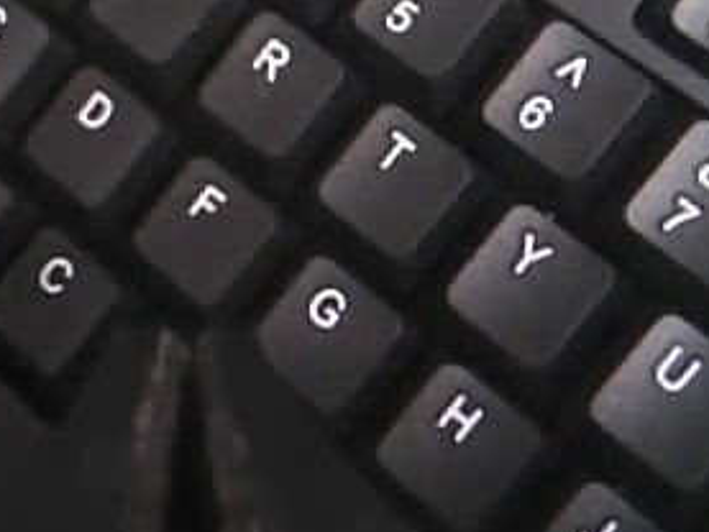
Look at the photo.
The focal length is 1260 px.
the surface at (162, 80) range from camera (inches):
6
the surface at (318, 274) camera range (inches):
6
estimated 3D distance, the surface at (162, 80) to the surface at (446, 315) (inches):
2
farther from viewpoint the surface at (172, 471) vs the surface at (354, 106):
surface at (354, 106)
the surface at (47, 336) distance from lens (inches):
6
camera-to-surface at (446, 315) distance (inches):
6
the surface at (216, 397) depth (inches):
4
